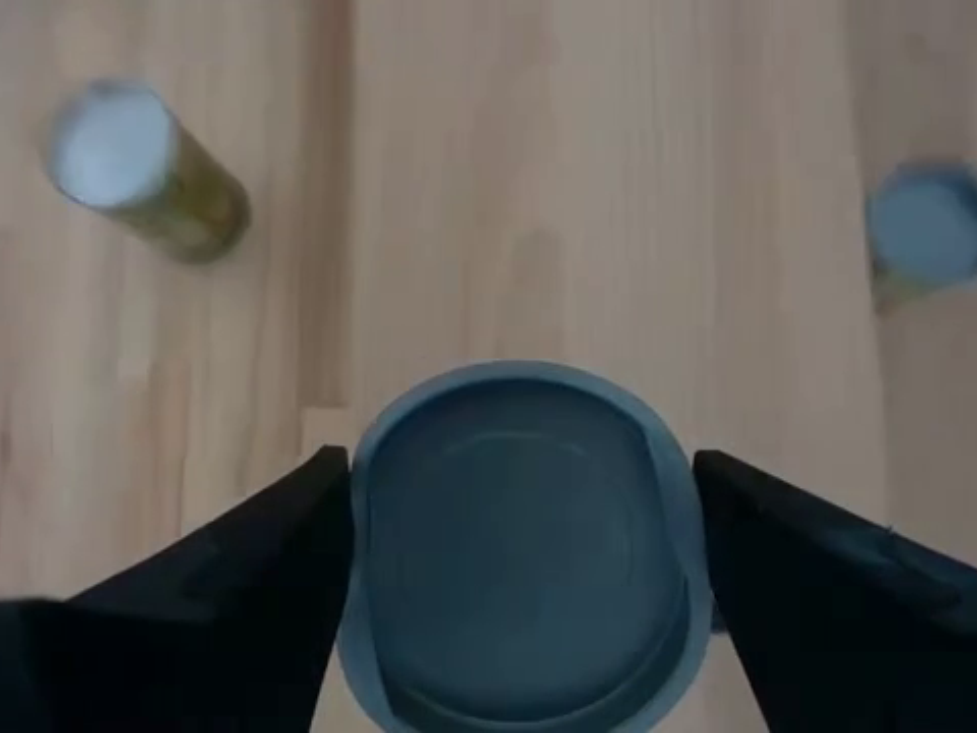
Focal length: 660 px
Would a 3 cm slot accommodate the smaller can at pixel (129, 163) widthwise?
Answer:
No.
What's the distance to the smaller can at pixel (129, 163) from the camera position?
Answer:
32.4 cm.
